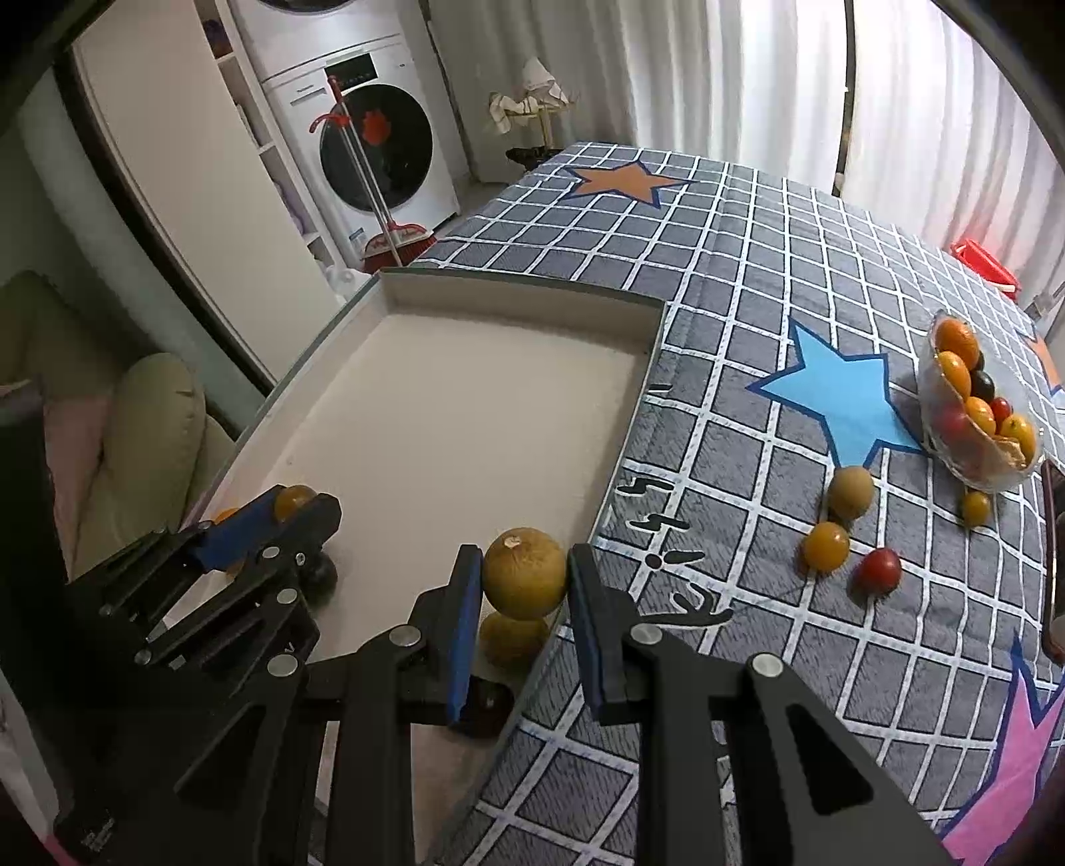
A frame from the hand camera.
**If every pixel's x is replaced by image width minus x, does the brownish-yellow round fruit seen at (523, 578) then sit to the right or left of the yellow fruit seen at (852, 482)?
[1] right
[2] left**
1

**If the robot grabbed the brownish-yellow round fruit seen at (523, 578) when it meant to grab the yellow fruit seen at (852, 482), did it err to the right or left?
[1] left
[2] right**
1

